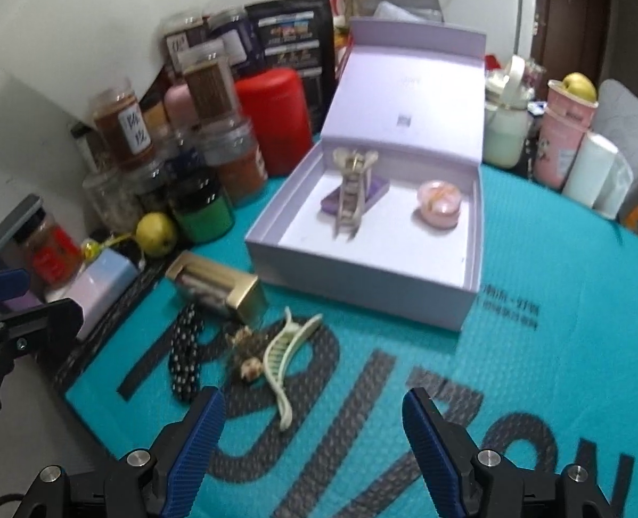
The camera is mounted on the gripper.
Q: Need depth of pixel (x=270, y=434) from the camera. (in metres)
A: Pixel (x=270, y=434) sits about 0.237 metres away.
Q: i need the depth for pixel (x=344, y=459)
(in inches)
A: Estimated at 8.6 inches.
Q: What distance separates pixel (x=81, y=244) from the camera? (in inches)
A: Pixel (x=81, y=244) sits about 16.3 inches away.
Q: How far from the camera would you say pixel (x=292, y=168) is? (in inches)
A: The camera is 19.0 inches from pixel (x=292, y=168).
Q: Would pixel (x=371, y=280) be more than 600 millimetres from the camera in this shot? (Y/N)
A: N
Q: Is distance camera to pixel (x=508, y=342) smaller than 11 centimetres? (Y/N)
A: N
